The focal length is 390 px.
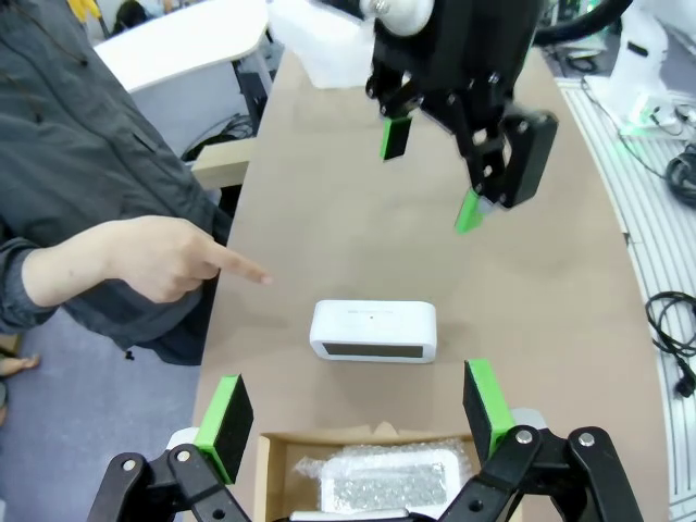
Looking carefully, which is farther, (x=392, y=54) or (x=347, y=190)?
(x=347, y=190)

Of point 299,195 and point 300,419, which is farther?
point 299,195

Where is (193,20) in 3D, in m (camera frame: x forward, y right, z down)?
(1.128, -0.559, -0.874)

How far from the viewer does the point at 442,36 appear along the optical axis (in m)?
0.162

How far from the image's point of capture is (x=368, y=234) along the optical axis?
0.552m

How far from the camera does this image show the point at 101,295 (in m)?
0.531

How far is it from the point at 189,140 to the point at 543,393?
2.370 m

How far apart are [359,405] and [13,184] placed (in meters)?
0.527

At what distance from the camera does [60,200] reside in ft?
1.423

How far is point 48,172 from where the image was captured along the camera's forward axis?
411 mm

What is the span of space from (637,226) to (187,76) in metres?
3.077

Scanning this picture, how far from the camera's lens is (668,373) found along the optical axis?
48.8 cm

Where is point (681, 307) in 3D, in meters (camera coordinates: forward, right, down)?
(0.535, 0.599, 0.073)

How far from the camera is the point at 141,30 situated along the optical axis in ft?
3.994

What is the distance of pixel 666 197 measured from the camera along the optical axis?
2.140 feet

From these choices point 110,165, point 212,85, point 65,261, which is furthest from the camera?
point 212,85

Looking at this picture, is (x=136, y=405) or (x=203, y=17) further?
(x=136, y=405)

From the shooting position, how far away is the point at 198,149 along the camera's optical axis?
2.093 metres

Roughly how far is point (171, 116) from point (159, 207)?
2238 millimetres

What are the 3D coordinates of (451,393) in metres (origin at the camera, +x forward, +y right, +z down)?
(0.426, 0.115, 0.144)

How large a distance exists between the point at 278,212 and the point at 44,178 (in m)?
0.358

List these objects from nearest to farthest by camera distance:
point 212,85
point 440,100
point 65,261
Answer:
1. point 440,100
2. point 65,261
3. point 212,85

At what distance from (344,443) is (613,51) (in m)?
3.140
